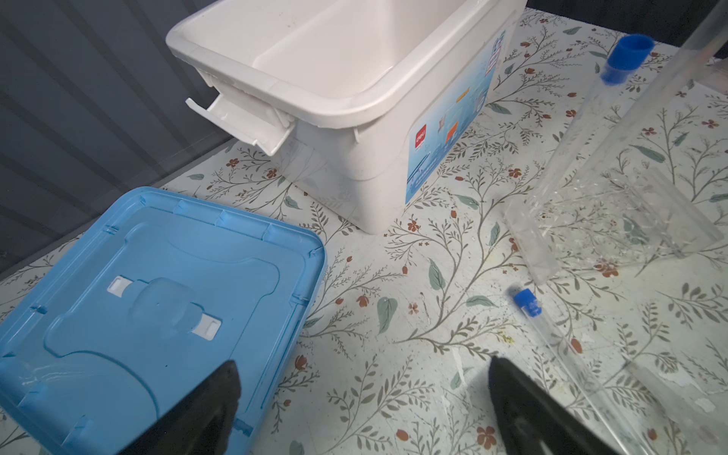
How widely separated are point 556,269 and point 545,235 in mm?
47

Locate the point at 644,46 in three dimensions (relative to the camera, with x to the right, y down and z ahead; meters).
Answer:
(0.150, -0.090, 0.136)

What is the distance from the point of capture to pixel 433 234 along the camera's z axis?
0.281 meters

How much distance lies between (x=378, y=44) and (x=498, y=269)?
1.200 feet

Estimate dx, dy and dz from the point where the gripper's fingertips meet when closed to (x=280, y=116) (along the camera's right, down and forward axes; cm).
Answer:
(-5.4, -11.8, 7.1)

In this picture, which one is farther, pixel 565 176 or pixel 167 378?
pixel 565 176

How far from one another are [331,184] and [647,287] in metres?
0.293

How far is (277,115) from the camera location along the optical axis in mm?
167

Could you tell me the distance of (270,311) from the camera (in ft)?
0.849

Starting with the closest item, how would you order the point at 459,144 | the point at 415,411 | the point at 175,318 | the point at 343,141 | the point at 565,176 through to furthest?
the point at 343,141, the point at 415,411, the point at 175,318, the point at 565,176, the point at 459,144

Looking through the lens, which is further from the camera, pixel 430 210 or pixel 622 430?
pixel 430 210

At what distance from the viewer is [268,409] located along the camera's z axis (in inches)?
8.70

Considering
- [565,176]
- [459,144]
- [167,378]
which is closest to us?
[167,378]

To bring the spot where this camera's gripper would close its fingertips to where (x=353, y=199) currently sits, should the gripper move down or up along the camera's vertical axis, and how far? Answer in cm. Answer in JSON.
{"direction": "up", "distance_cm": 7.5}

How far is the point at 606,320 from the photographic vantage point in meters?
0.217

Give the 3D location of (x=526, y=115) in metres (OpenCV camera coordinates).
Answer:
(0.221, -0.144, 0.350)

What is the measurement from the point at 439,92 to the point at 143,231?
0.393 m

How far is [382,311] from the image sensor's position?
248 mm

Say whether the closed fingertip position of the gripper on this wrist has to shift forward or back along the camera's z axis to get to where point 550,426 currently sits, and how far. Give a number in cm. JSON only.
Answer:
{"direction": "back", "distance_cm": 2.9}

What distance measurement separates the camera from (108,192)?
1.303ft

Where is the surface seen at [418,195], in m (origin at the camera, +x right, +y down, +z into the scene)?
(0.065, -0.036, 0.311)

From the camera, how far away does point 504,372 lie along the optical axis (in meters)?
0.086

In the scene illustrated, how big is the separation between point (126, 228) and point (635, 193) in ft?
2.010

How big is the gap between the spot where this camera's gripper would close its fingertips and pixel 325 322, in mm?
166

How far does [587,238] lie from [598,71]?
280 millimetres

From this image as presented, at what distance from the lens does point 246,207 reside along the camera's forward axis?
342 millimetres

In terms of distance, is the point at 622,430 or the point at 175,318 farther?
the point at 175,318
